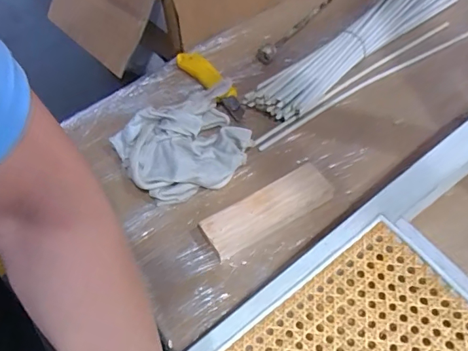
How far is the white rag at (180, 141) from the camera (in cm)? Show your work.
Edges: (127, 175), (252, 131)
Real span ≈ 18.2 cm
Span in the image = √((252 − 127)² + (175 − 131)²) = 133 px
Focal length ≈ 440 px
Distance = focal length × real span / span in the image = 440 × 18.2 / 133 = 60.2 cm
